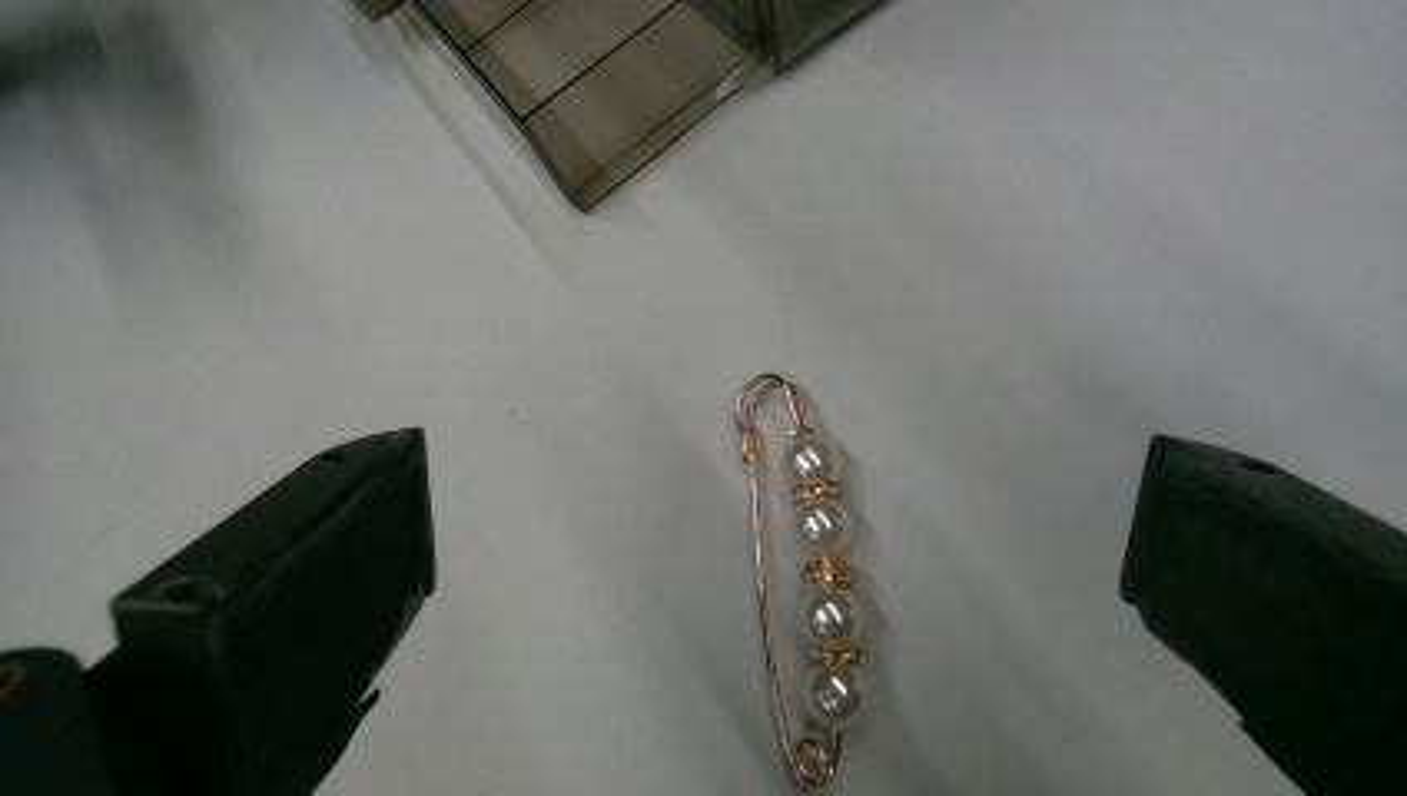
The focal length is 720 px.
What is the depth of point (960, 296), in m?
0.152
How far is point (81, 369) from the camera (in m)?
0.203
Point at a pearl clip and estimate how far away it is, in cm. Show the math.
Position in the image: (834, 621)
Edges: (754, 584), (853, 572)
Span in the image = √((853 − 754)² + (584 − 572)²) = 100 px
True span ≈ 1.9 cm
Depth = focal length × true span ÷ span in the image = 720 × 1.9 ÷ 100 = 13.7 cm
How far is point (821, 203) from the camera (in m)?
0.169
